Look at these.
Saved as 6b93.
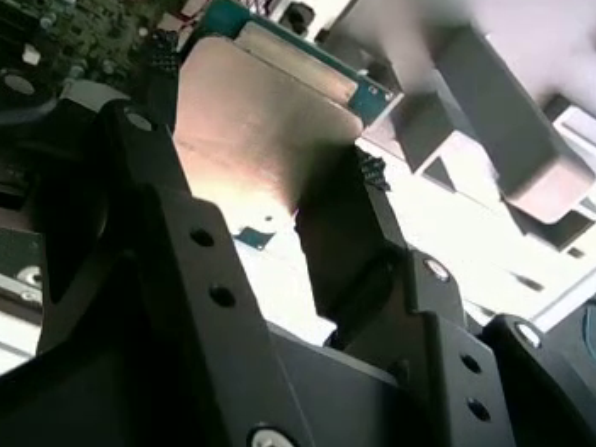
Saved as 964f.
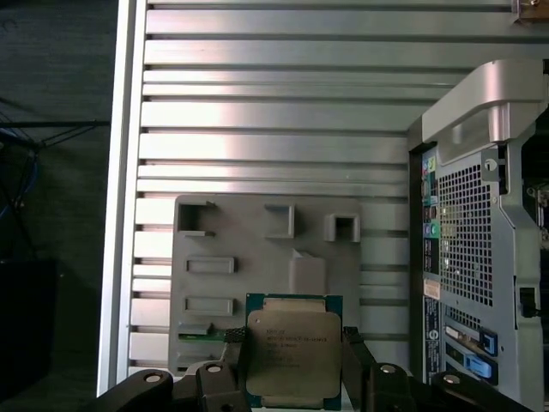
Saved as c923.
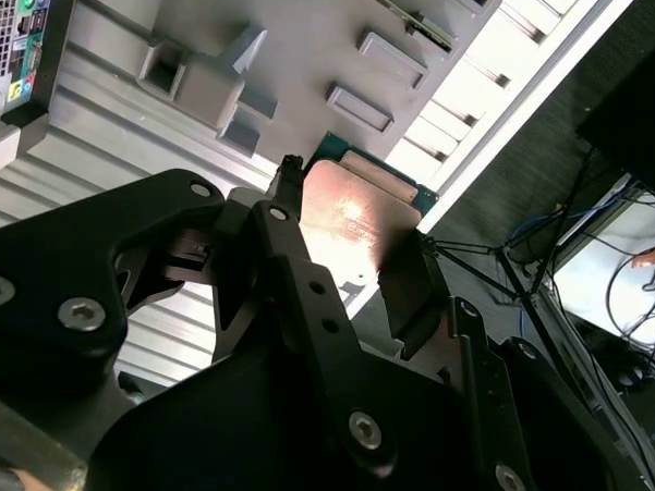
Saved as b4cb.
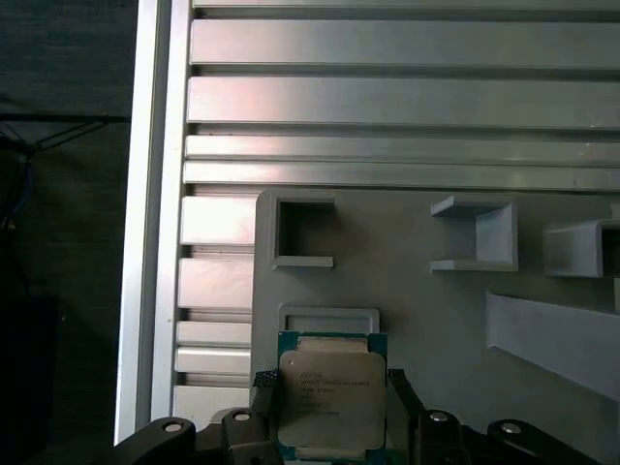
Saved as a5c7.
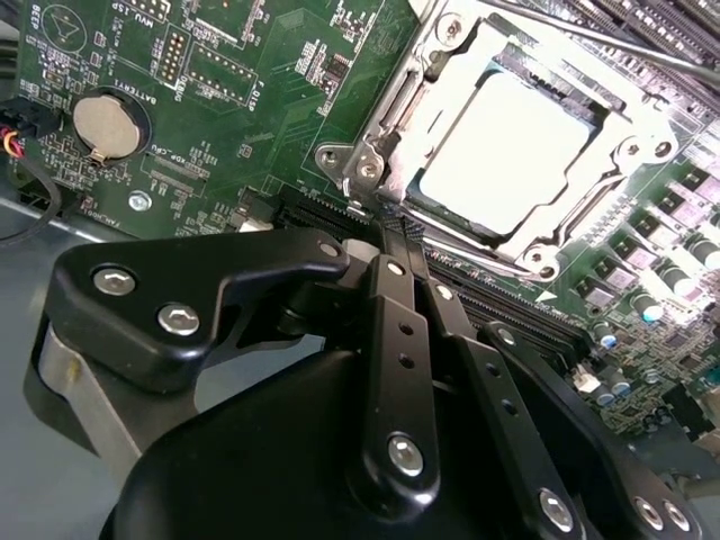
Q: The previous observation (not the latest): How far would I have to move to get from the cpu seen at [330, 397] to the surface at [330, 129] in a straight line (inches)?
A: 7
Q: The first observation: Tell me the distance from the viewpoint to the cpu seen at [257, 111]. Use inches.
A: 6
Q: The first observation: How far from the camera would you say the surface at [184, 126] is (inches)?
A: 6
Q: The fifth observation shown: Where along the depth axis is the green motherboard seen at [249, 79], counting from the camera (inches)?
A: 5
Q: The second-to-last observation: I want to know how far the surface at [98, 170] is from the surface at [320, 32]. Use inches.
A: 43
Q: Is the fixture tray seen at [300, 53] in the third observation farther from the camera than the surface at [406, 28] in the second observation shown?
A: No
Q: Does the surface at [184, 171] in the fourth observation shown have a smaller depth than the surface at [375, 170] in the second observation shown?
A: Yes
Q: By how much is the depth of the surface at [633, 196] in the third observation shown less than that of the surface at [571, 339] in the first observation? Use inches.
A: 28
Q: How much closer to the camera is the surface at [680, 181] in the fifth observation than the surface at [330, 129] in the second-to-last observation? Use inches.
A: 4
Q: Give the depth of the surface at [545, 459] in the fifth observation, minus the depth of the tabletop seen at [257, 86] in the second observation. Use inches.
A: -14
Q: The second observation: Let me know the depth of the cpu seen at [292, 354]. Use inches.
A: 6
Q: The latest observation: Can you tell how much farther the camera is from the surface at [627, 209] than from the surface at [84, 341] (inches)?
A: 3
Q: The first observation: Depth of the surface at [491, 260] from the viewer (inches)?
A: 21
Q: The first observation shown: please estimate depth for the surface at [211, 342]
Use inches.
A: 3
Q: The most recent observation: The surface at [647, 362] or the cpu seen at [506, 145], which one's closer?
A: cpu seen at [506, 145]
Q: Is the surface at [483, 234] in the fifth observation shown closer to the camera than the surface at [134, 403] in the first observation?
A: No
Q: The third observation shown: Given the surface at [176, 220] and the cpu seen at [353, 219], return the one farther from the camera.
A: cpu seen at [353, 219]
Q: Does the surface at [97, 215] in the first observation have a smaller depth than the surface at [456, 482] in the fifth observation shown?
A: No
